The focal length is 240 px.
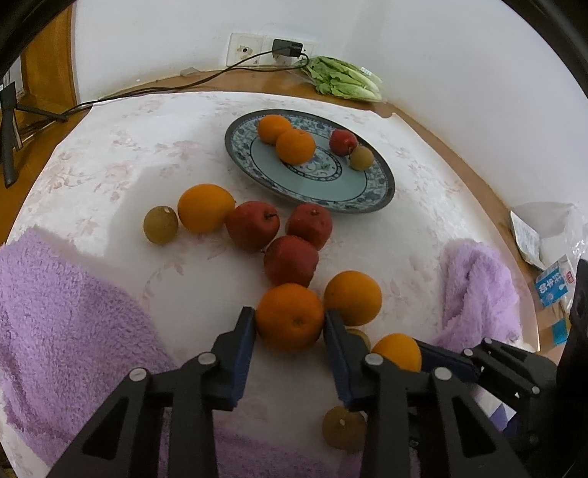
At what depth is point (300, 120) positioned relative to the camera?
26.9 cm

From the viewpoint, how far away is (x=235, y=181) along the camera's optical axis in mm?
188

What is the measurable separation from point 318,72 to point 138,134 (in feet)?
1.341

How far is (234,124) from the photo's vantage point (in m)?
0.212

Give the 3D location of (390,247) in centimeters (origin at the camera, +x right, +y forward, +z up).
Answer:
(8.4, 19.3, -0.7)

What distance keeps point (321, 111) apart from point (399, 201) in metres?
0.203

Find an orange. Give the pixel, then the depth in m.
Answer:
(290, 316), 0.102 m

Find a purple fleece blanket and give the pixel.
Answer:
[64,299]

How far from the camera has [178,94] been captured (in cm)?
28.9

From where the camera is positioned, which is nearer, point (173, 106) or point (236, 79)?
point (173, 106)

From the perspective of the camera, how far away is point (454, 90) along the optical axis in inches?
16.90

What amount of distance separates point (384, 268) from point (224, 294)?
0.123 m

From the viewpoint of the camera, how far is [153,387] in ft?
0.192

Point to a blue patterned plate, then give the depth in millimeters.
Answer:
[374, 201], 203 millimeters

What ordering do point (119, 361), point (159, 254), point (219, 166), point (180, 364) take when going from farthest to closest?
1. point (219, 166)
2. point (159, 254)
3. point (180, 364)
4. point (119, 361)

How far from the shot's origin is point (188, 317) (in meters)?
0.115

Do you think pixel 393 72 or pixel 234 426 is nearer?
pixel 234 426

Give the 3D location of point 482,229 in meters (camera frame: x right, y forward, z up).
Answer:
(0.298, 0.283, 0.021)

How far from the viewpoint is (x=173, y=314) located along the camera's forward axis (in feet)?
0.373

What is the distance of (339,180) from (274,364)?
0.174 metres
